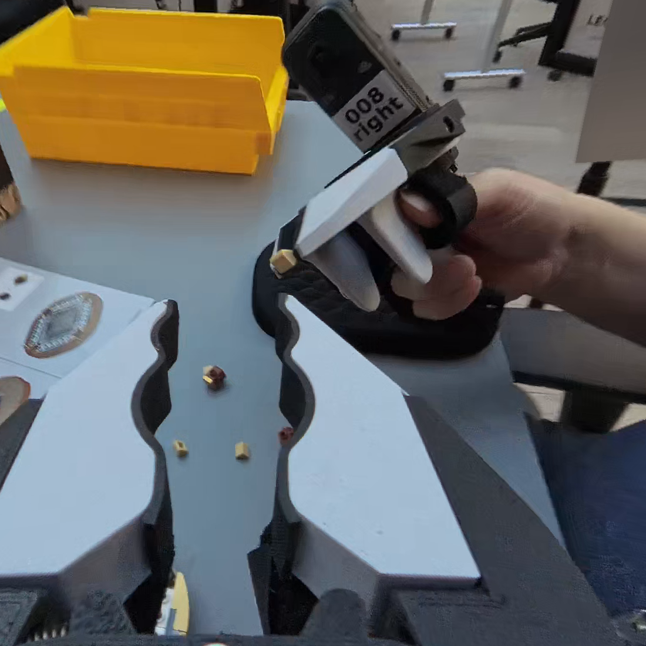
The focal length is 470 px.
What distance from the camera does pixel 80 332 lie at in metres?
0.328

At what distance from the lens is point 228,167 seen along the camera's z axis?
1.684 ft

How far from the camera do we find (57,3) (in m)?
1.888

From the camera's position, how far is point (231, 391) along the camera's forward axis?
0.313 meters

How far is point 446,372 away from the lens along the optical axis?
0.353m

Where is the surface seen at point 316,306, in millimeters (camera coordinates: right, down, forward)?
(-10, -10, 358)

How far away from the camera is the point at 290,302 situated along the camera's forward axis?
0.129m

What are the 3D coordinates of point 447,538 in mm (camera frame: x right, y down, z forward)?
(16, 31, 71)

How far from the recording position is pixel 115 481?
0.070m

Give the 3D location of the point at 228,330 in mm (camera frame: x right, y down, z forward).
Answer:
(-77, 8, 352)

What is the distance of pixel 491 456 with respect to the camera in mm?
308

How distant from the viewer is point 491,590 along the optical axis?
0.066 metres
